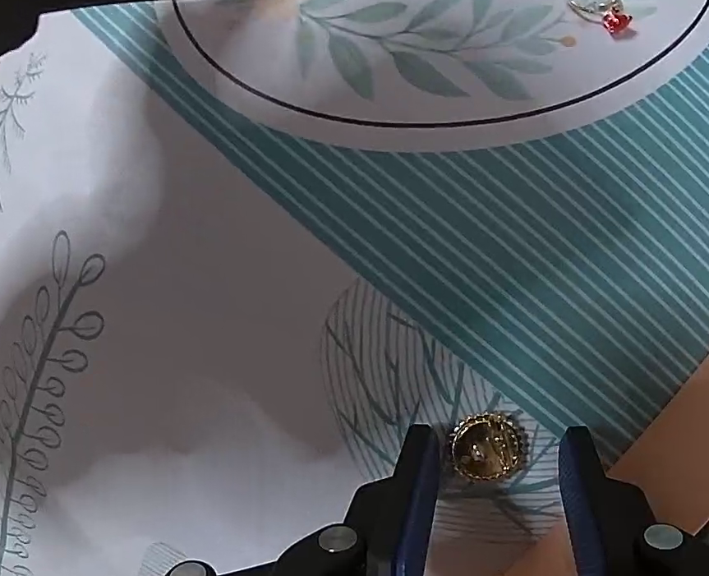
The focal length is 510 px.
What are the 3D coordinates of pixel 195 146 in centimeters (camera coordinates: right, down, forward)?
(-5.0, -4.2, 14.4)

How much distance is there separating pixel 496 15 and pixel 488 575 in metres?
0.164

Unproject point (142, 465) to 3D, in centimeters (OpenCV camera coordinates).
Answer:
(-7.4, 5.6, 15.1)

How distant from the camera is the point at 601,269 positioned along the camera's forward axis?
0.120m

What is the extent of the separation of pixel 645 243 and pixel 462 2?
87 millimetres

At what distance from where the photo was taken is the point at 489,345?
0.416ft

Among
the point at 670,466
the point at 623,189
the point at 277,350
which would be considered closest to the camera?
the point at 670,466

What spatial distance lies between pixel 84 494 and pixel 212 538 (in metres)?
0.057

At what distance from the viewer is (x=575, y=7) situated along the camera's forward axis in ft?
0.392

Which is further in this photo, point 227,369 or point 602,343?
point 227,369

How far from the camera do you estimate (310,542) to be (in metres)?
0.078

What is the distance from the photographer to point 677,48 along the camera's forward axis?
11.3 cm

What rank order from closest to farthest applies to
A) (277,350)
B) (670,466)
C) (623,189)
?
(670,466), (623,189), (277,350)

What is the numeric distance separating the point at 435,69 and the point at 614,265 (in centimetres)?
7.3

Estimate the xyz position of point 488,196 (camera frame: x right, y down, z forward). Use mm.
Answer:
(34, -24, 126)

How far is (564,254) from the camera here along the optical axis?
0.122 meters

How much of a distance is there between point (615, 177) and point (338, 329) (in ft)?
0.279

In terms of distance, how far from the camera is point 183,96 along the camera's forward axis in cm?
14.5

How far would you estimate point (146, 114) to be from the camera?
14.8cm

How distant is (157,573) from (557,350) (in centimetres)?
15.8

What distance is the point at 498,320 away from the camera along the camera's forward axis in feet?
0.414

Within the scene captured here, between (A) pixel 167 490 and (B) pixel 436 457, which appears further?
(A) pixel 167 490

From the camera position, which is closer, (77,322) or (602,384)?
(602,384)
